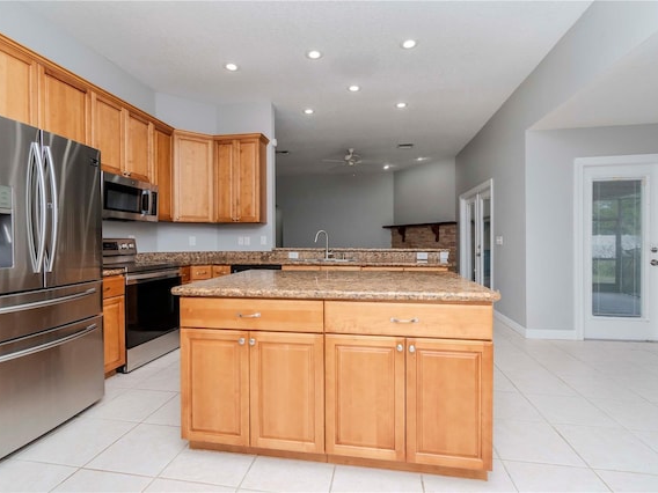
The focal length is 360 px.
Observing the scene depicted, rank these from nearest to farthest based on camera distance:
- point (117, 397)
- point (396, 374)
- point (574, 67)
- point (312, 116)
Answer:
point (396, 374) < point (117, 397) < point (574, 67) < point (312, 116)

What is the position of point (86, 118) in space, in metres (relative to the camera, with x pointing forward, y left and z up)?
(2.88, 2.01, 1.06)

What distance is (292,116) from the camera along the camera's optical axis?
4.89 meters

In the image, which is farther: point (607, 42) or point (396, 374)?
point (607, 42)

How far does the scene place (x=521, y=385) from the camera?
271 centimetres

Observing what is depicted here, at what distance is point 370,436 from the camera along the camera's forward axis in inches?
63.2

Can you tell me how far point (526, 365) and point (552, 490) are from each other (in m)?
1.75

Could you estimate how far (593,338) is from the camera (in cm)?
402

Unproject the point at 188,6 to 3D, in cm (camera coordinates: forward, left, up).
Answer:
(258, 103, 176)

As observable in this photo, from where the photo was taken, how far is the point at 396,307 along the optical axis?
1.57m

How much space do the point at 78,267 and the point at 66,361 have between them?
0.55 meters

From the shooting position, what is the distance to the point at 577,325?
3998 millimetres

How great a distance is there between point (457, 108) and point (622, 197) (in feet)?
6.87

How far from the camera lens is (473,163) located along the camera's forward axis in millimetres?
5995

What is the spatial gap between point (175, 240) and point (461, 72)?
3685 mm

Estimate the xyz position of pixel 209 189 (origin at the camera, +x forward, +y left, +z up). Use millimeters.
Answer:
(4227, 1442, 686)

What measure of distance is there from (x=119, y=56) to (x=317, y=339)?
11.0 ft

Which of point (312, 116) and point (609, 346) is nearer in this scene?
point (609, 346)

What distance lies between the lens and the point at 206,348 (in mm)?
1712

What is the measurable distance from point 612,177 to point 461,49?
2.27m

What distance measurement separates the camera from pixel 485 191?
5.38 metres

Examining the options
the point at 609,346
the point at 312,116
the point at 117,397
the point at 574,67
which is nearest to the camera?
the point at 117,397

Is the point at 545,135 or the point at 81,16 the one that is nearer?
the point at 81,16
